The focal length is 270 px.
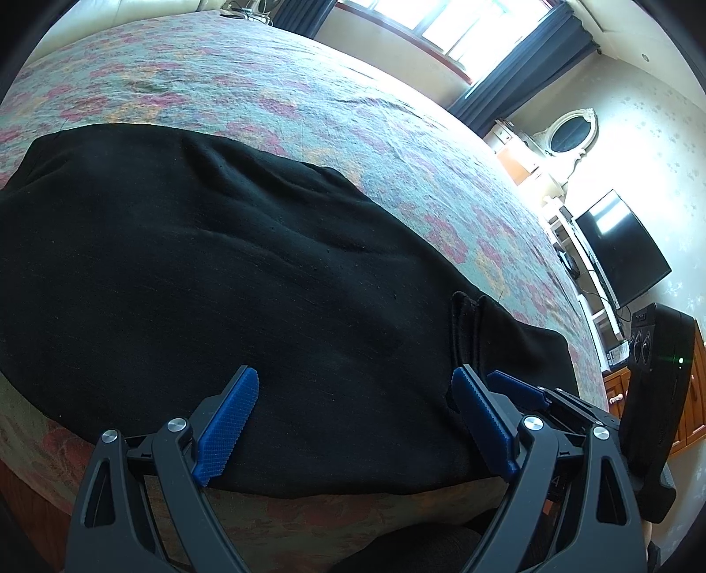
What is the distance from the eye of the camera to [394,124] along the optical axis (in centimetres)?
50.2

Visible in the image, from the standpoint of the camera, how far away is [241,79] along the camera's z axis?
0.962 ft

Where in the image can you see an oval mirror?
[569, 137]

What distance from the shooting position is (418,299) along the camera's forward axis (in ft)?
0.657

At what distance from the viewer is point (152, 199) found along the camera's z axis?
0.114 m

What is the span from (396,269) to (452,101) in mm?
3326

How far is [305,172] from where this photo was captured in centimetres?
19.4

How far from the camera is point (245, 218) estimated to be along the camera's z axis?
14.6cm

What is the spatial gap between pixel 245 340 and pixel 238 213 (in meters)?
0.076

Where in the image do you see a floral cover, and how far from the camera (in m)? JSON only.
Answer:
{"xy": [309, 88], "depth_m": 0.389}

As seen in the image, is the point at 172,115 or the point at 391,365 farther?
the point at 172,115

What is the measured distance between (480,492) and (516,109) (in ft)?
11.700

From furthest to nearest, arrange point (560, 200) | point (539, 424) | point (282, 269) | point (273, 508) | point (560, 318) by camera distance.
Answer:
point (560, 200), point (560, 318), point (282, 269), point (273, 508), point (539, 424)

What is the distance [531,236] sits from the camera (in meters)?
0.639

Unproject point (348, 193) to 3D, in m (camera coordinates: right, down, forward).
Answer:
(-0.005, -0.084, 0.212)

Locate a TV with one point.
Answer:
(618, 247)

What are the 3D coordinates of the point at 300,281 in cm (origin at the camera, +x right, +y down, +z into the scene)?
(-3.0, -0.8, 15.0)

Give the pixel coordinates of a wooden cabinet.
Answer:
(693, 397)

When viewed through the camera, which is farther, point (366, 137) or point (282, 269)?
point (366, 137)

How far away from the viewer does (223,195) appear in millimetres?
143

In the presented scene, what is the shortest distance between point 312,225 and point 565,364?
317 mm
